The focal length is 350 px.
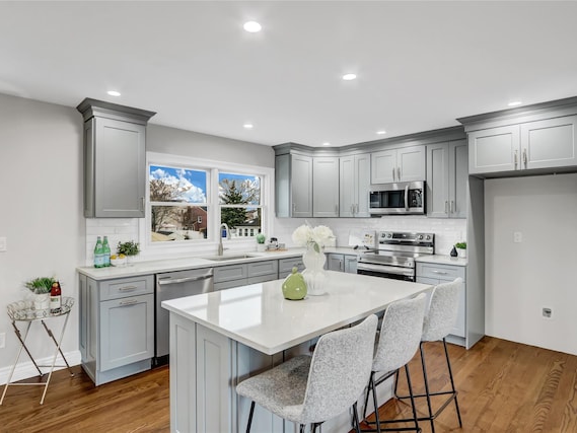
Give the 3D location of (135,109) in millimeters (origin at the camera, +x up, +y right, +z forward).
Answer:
(1033, -1470, 3386)

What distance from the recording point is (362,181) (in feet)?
16.4

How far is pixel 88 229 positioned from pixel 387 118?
322 centimetres

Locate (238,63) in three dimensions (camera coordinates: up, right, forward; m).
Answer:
(1.03, -0.33, 2.37)

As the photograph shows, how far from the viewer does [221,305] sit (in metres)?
2.09

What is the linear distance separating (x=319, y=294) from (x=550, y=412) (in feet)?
6.25

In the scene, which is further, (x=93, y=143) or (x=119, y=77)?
(x=93, y=143)

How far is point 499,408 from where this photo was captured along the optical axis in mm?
2594

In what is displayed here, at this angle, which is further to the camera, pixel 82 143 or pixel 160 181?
pixel 160 181

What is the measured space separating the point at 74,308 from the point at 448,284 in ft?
10.7

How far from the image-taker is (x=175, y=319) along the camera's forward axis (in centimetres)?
214

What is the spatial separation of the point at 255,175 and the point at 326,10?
11.3 feet

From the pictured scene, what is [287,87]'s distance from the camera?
2.81 m

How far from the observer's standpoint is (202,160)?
14.3 ft

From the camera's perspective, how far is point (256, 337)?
62.0 inches

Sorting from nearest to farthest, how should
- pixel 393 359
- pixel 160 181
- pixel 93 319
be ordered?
pixel 393 359
pixel 93 319
pixel 160 181

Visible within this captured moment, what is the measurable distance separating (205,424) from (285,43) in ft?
7.18

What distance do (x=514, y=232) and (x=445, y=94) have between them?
198 centimetres

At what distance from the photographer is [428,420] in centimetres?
237

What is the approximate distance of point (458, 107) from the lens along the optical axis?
3324mm

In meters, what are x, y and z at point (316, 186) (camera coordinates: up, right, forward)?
(0.46, 0.43, 5.28)

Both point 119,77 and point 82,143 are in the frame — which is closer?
point 119,77

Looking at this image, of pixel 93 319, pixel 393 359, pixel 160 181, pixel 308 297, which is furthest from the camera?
pixel 160 181
